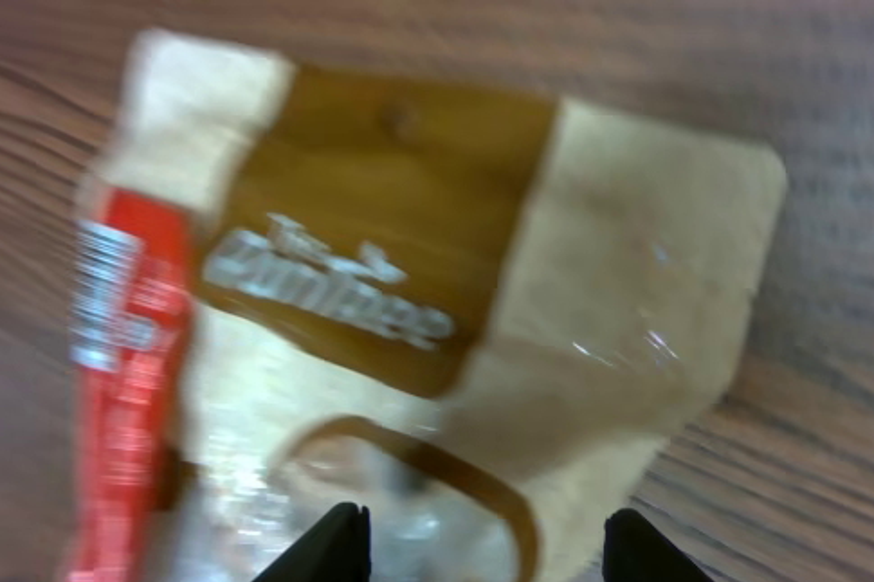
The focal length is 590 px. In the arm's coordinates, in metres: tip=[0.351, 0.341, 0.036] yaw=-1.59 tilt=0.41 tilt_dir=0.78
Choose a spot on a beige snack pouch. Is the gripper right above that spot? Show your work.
Beige snack pouch: at (480, 254)
Where the gripper would land: (527, 478)
Gap right in the picture: about -0.010 m
Gap up in the picture: about 0.045 m
Picture right, in the arm's axes = (cos(yaw), sin(yaw)) = (cos(-1.59), sin(-1.59)) = (-0.019, -1.000)
Picture up, in the arm's axes = (-sin(yaw), cos(yaw)) = (1.000, -0.019)
Move = gap right * picture right + gap up * picture up = -0.010 * (-0.019, -1.000) + 0.045 * (1.000, -0.019) = (0.045, 0.009) m
Goal = tip + move = (0.351, 0.341) + (0.045, 0.009) = (0.396, 0.350) m
Distance to move = sqrt(0.045^2 + 0.009^2) = 0.046 m
Lined up (within 0.02 m)? 0.046 >= 0.02, so no
